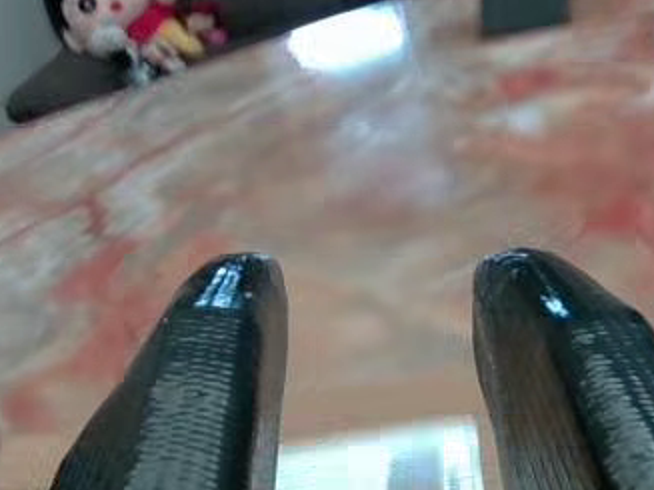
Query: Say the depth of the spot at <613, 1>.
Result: 0.605 metres
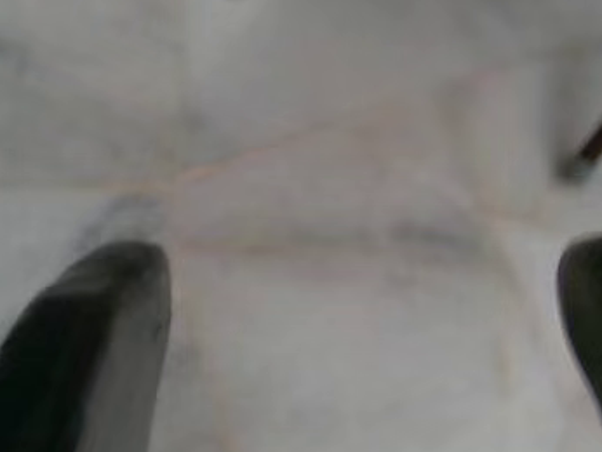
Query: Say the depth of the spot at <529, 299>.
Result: 0.709 metres
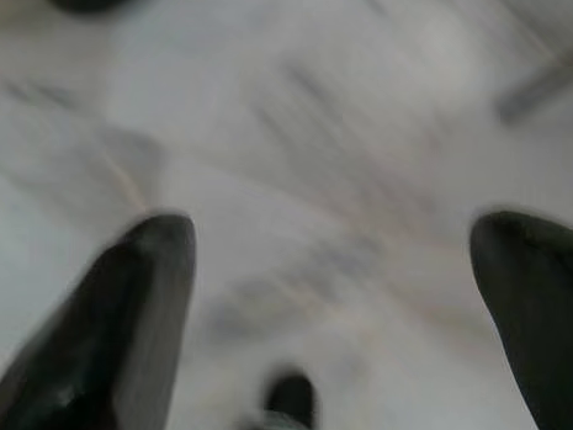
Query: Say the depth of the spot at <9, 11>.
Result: 0.834 metres
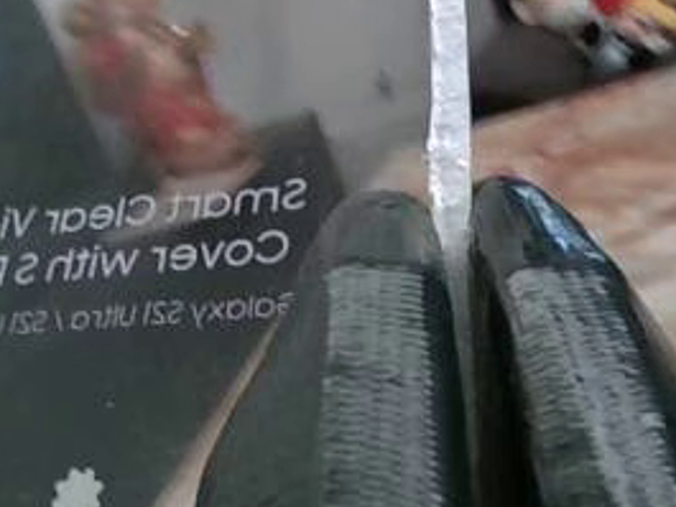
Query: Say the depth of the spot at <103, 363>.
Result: 0.124 metres
